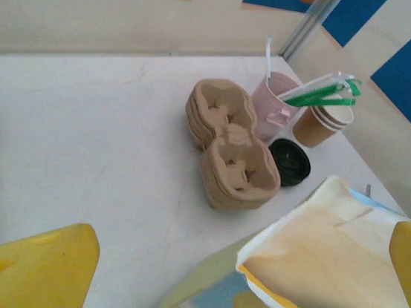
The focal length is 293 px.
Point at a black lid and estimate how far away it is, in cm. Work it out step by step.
Pixel: (290, 161)
Endpoints: (283, 138), (298, 183)
Span in pixels = √((298 - 283)² + (183 - 138)²) = 47 px
Actual span ≈ 9.1 cm
Distance = focal length · actual span / span in pixels = 293 · 9.1 / 47 = 56.7 cm
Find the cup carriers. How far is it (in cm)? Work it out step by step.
Pixel: (234, 167)
Endpoints: (212, 78), (249, 209)
Span in pixels = √((249 - 212)² + (209 - 78)²) = 136 px
Actual span ≈ 21.9 cm
Distance = focal length · actual span / span in pixels = 293 · 21.9 / 136 = 47.2 cm
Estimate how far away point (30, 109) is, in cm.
40.3
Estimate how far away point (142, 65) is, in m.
0.566
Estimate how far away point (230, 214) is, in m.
0.456
